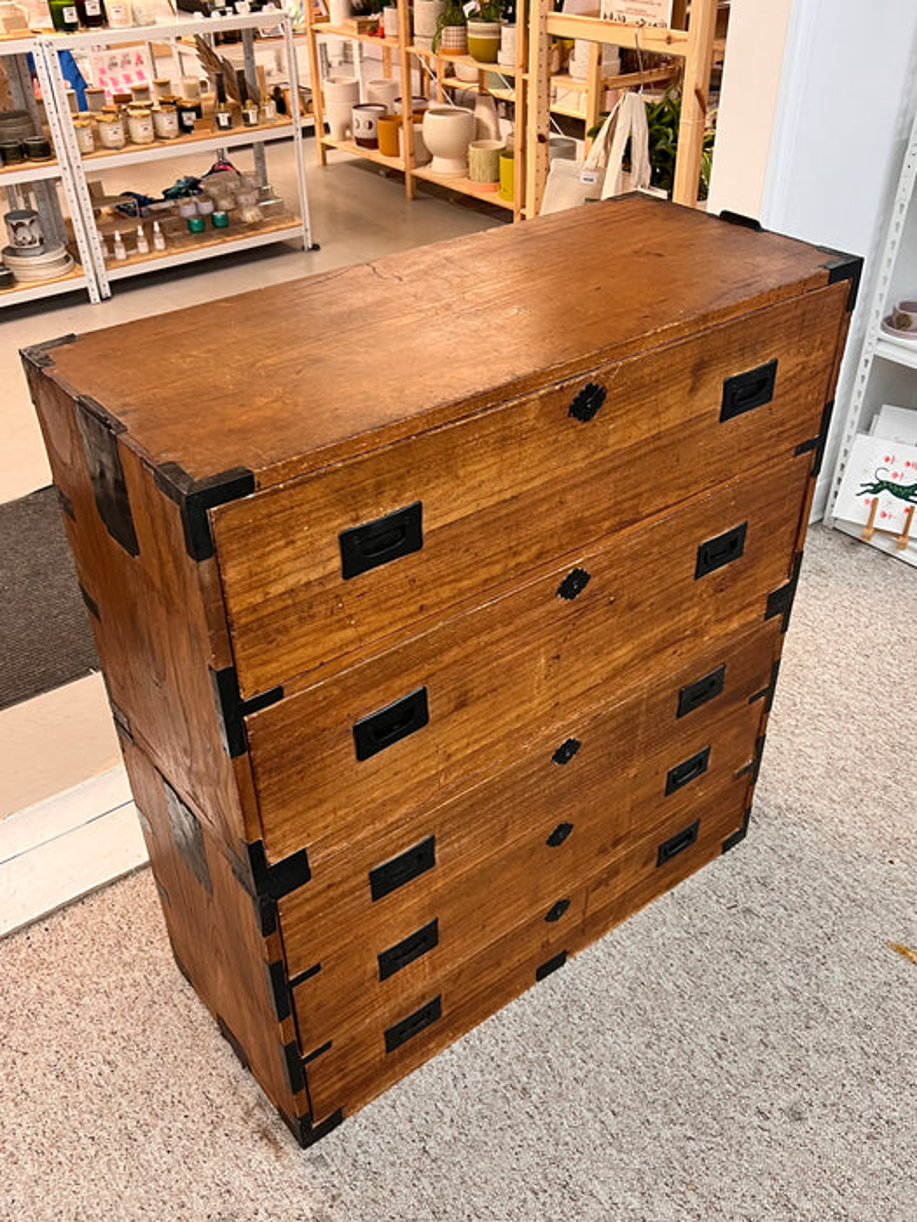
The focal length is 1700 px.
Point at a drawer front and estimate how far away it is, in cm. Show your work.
Pixel: (512, 489)
Opposite edges: (229, 615), (832, 348)
Span in the image = sqrt((832 - 229)**2 + (615 - 348)**2) = 659 px
Real span ~ 86.9 cm
Distance from the camera = focal length * real span / span in the image = 1700 * 86.9 / 659 = 224.2 cm
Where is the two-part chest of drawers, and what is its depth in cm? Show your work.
Pixel: (444, 610)
Opposite edges: (220, 1022), (661, 205)
Span in the image = sqrt((661 - 220)**2 + (1022 - 205)**2) = 928 px
Real span ~ 128.4 cm
Distance from the camera = focal length * real span / span in the image = 1700 * 128.4 / 928 = 235.2 cm
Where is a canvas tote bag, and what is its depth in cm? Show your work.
Pixel: (603, 161)
Opposite edges: (542, 215), (645, 119)
Span in the image = sqrt((645 - 542)**2 + (215 - 119)**2) = 141 px
Real span ~ 33.5 cm
Distance from the camera = focal length * real span / span in the image = 1700 * 33.5 / 141 = 403.9 cm
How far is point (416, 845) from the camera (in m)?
2.41
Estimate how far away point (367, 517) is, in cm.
213.7
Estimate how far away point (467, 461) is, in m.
2.19
